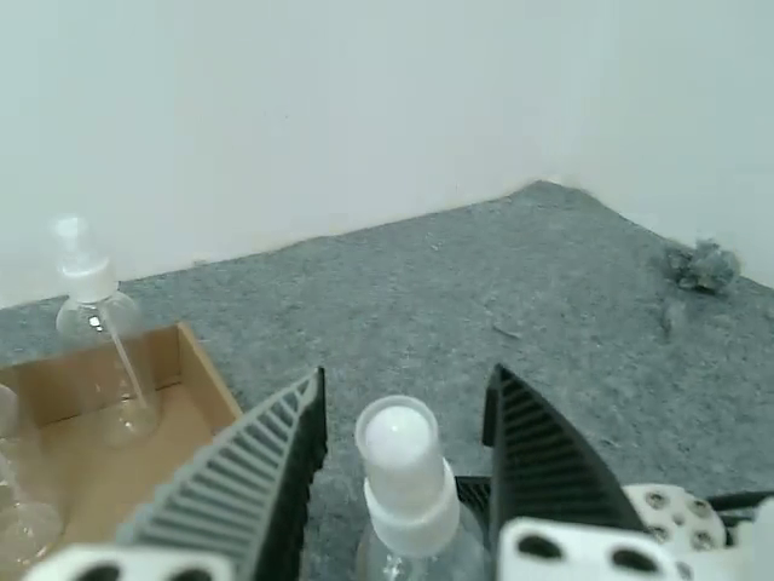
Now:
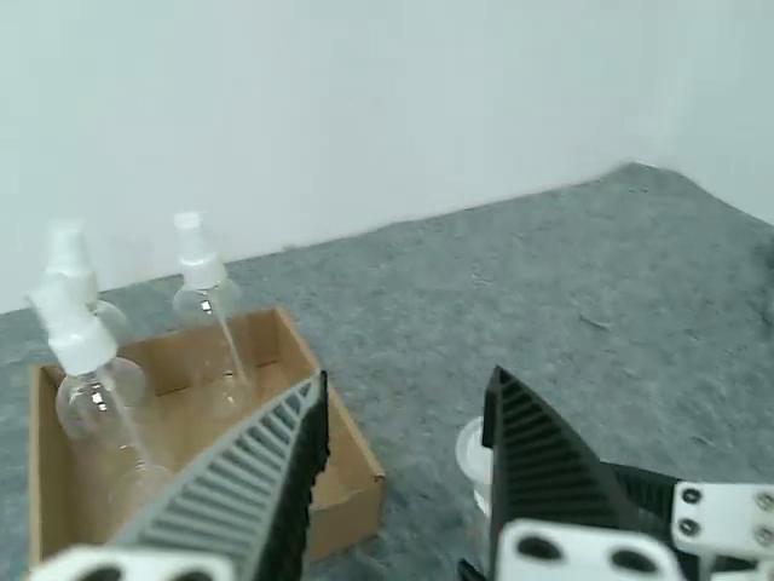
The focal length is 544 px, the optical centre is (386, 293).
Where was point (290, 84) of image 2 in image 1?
[195, 92]
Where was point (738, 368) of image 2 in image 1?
[640, 372]
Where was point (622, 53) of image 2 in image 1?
[527, 76]
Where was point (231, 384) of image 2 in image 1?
[129, 409]
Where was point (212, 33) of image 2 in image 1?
[106, 35]
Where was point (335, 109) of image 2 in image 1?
[244, 120]
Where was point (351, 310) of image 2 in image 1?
[263, 326]
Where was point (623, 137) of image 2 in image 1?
[531, 156]
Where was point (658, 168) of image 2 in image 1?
[564, 186]
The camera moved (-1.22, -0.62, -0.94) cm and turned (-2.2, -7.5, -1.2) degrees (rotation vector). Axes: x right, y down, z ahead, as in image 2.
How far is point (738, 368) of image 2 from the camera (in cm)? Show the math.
Same point in image 1: (640, 372)
Lens distortion: small
Corrected for the turn = (640, 372) rotated by (2.2, 7.5, 1.2) degrees = (730, 362)
Disparity in x = 730 - 738 = -8 px, too small to triangulate
Depth ≈ 46.7 cm
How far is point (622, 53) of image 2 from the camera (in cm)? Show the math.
Same point in image 1: (527, 76)
Lens distortion: small
Corrected for the turn = (527, 76) rotated by (2.2, 7.5, 1.2) degrees = (614, 45)
Disparity in x = 614 - 622 = -8 px, too small to triangulate
Depth ≈ 67.1 cm
